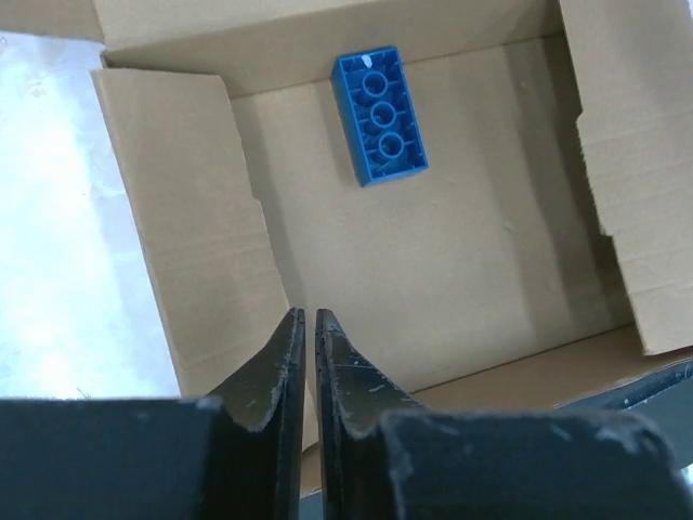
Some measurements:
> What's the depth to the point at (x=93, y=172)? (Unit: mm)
228 mm.
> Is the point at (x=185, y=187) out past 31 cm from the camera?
No.
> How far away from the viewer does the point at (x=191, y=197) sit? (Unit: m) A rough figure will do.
0.19 m.
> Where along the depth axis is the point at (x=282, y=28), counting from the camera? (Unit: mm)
194 mm.
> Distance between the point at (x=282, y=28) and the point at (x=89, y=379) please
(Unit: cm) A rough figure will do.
19 cm.
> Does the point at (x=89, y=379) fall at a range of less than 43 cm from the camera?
Yes.
